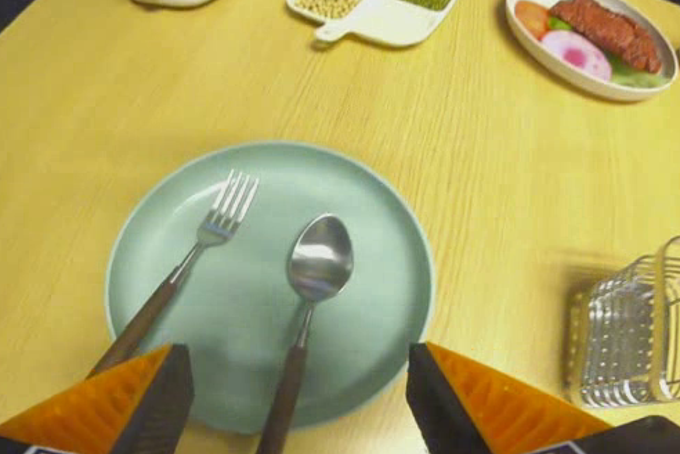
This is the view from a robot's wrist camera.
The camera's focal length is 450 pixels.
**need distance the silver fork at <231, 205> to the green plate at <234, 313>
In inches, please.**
Just about 3.4 in.

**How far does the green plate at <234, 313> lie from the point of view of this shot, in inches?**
10.7 in, roughly.

